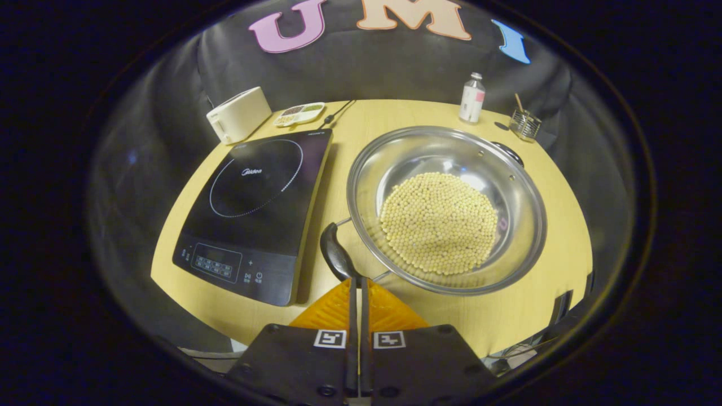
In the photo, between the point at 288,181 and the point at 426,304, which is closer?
the point at 426,304

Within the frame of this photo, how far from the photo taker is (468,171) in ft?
0.895

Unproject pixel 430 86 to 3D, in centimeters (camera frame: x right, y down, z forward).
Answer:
(24.0, -47.6, 46.1)

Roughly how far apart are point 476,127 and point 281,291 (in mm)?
617

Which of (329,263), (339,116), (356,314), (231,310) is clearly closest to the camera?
(356,314)

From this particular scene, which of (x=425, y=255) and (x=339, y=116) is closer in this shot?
(x=425, y=255)

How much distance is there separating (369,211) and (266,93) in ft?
2.091

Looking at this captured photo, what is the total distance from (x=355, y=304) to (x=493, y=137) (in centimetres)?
55.5

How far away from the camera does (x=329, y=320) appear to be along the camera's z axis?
0.271 feet

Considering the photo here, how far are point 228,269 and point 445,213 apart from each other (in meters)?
0.322

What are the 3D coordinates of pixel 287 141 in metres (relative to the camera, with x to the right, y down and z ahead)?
(-0.147, -0.150, 0.320)

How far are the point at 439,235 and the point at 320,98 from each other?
63.3 cm

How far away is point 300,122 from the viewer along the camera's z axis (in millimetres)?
451

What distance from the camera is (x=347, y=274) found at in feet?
0.487

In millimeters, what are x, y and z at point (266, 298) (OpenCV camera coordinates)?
(-109, 118, 162)

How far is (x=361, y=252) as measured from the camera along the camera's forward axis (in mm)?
240

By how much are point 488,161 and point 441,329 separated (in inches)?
11.56

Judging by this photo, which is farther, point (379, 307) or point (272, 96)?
point (272, 96)

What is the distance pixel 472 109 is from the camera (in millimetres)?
365

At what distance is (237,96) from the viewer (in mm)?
395

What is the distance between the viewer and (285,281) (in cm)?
17.5

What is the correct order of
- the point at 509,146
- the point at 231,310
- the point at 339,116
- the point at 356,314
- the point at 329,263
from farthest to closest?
the point at 339,116, the point at 509,146, the point at 231,310, the point at 329,263, the point at 356,314

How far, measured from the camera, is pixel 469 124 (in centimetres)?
41.1
